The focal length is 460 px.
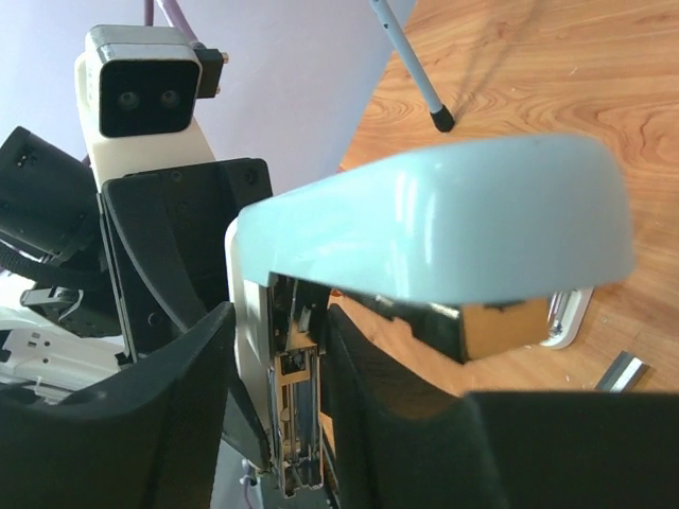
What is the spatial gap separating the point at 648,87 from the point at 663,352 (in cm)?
17.3

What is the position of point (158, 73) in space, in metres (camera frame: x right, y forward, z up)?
(-0.074, 0.180, 0.074)

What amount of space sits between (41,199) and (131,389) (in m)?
0.199

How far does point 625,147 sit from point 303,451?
281mm

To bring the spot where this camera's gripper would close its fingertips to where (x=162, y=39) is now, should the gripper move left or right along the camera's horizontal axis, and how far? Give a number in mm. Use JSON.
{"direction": "left", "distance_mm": 54}

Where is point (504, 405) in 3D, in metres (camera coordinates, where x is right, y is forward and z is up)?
(0.012, 0.035, -0.011)

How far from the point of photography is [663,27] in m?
0.316

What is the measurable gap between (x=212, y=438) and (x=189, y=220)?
0.121 m

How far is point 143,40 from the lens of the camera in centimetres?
17.7

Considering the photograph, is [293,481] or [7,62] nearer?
[293,481]

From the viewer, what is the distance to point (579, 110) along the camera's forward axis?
1.155 ft

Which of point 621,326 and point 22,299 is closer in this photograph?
point 621,326

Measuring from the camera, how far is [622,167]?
30.3cm

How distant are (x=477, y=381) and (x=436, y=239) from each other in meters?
0.317

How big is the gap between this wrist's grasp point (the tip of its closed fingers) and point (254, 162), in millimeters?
88

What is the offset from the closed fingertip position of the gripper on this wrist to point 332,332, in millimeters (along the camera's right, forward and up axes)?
(18, -32, -1)

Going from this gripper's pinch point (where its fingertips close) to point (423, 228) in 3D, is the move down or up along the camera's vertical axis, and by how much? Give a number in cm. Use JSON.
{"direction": "up", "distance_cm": 2.2}

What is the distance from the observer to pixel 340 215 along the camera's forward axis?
0.072m

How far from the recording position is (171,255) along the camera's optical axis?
0.176m

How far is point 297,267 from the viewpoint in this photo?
93 mm

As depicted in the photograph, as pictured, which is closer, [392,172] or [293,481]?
[392,172]

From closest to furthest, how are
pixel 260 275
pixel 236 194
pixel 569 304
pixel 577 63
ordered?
pixel 260 275, pixel 236 194, pixel 569 304, pixel 577 63

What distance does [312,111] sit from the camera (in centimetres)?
79.8

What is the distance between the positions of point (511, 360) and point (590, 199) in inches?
11.52

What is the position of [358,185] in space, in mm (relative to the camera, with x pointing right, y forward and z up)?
(3, 66, 10)

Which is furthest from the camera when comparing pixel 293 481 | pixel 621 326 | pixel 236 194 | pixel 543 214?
pixel 621 326

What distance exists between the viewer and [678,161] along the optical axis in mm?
273
